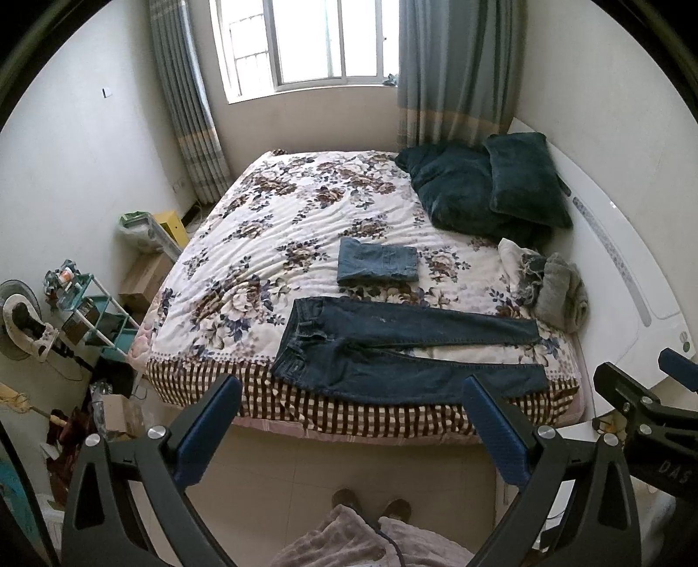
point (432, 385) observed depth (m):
0.75
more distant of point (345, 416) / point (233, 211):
point (233, 211)
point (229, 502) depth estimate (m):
0.87
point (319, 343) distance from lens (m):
0.84
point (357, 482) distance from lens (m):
0.96
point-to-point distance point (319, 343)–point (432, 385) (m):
0.38
